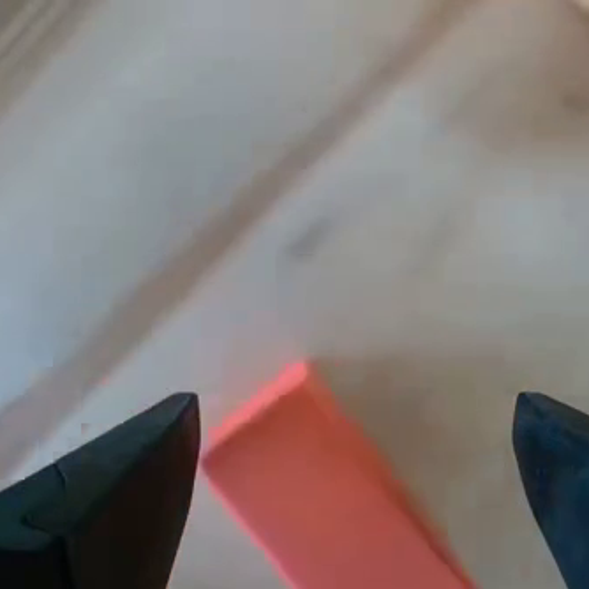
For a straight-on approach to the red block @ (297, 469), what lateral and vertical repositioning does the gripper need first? 0.5 inches to the left, 0.9 inches down.
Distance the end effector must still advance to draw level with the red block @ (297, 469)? 0.6 inches.
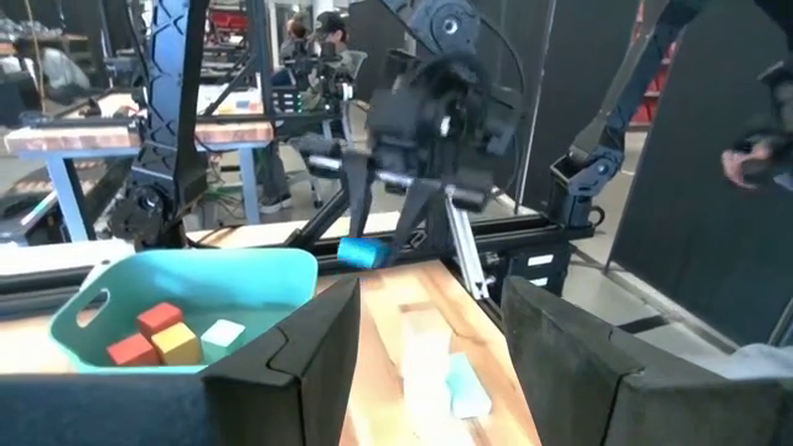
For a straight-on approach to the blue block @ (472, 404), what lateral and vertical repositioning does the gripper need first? 2.1 inches to the right, 8.1 inches down.
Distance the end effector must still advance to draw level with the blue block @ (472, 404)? 6.9 inches.
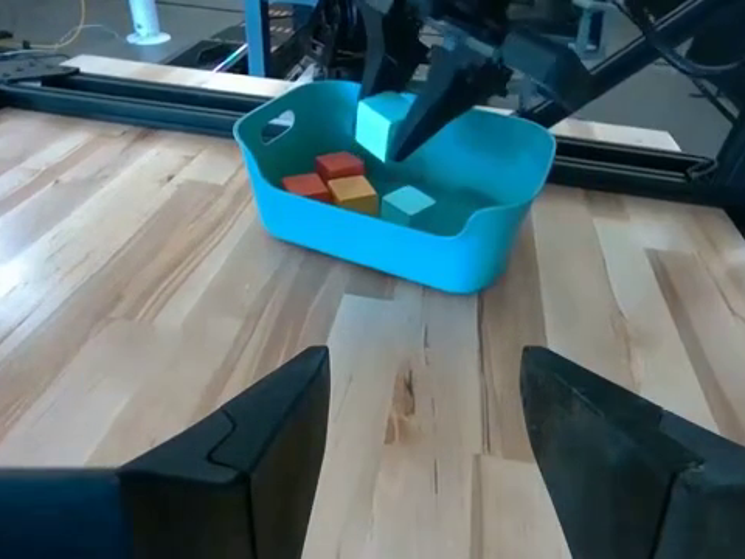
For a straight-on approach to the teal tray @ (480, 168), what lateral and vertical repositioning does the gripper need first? 2.6 inches to the right, 0.1 inches up.
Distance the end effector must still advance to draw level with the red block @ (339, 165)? 12.4 inches.
